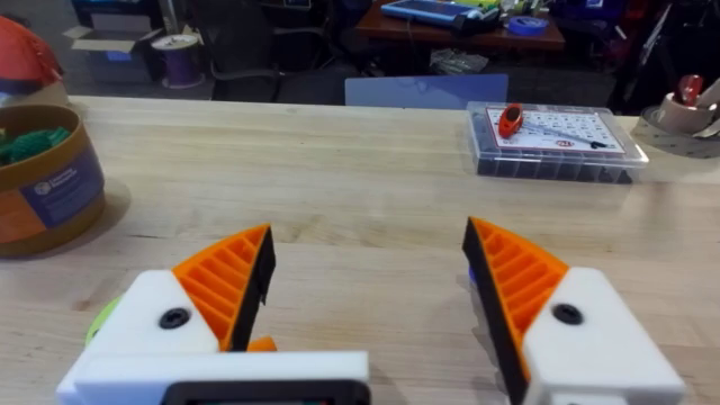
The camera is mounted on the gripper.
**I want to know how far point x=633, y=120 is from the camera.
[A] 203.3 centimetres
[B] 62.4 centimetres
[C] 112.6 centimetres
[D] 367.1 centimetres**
B

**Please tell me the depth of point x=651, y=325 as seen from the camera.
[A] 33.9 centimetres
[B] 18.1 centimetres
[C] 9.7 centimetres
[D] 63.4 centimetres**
A

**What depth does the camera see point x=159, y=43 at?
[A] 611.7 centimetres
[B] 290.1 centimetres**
B

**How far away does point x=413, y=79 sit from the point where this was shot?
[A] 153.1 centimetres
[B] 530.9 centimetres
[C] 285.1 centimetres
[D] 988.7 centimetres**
A

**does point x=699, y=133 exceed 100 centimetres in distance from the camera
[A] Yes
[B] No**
B

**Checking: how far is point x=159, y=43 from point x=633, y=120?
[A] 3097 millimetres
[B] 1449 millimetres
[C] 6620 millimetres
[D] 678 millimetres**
A

